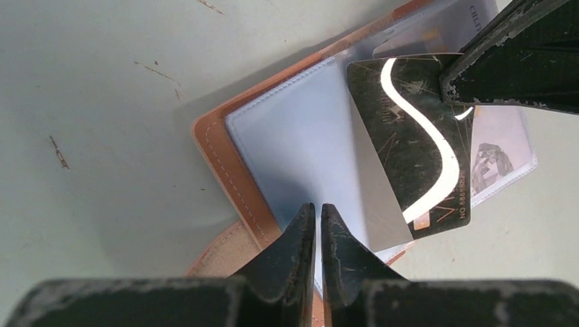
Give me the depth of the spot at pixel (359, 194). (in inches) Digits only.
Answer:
6.4
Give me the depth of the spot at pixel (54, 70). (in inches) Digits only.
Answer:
4.7
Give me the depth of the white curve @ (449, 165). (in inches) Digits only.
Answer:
6.4
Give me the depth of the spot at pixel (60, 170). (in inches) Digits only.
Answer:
4.8
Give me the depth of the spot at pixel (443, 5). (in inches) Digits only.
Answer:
6.0
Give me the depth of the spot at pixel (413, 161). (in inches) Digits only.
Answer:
6.4
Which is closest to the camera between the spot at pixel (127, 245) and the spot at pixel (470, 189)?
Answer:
spot at pixel (127, 245)
